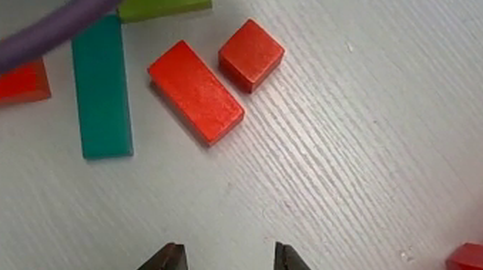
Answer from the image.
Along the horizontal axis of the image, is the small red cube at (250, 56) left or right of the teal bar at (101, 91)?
Right
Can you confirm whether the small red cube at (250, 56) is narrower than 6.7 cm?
Yes
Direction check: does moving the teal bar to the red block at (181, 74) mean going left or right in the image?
Right
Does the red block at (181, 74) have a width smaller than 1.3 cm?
No
